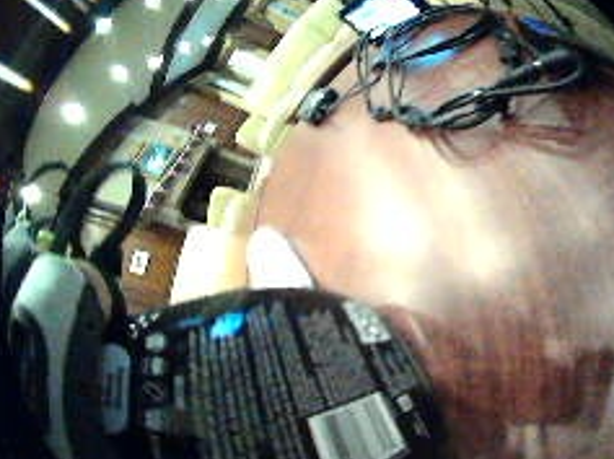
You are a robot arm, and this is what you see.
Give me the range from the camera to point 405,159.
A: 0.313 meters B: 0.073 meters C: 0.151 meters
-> C
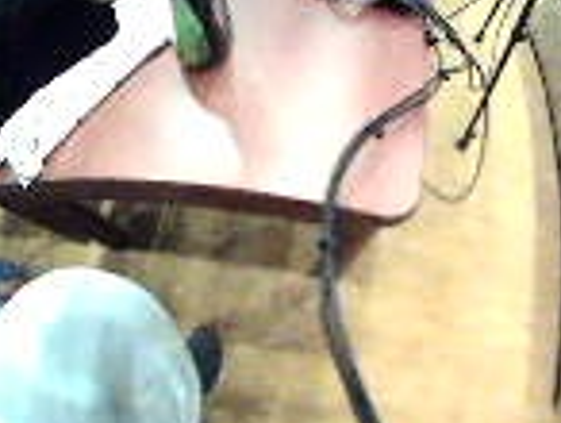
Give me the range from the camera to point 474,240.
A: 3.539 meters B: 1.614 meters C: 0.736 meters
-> C
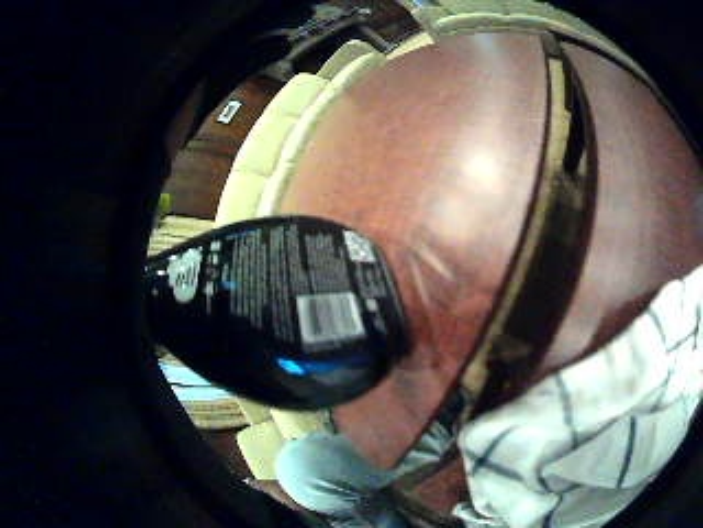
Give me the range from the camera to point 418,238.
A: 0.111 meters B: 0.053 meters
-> A
